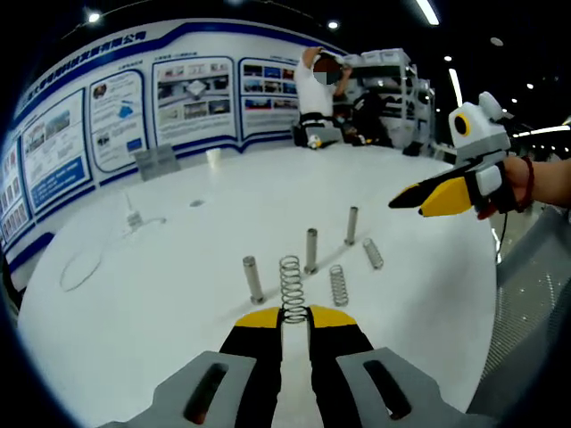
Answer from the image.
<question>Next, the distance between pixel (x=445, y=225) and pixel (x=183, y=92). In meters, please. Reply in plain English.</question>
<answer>As the crow flies, pixel (x=445, y=225) to pixel (x=183, y=92) is 2.314 m.</answer>
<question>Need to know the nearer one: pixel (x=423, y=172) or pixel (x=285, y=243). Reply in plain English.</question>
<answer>Between pixel (x=285, y=243) and pixel (x=423, y=172), the nearer to the camera turns out to be pixel (x=285, y=243).</answer>
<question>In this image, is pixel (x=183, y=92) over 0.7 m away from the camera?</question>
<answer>Yes</answer>
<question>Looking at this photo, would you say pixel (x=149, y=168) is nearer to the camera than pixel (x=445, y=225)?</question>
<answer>No</answer>
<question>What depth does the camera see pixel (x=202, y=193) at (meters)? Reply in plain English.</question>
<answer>The scene depth at pixel (x=202, y=193) is 0.503 m.</answer>
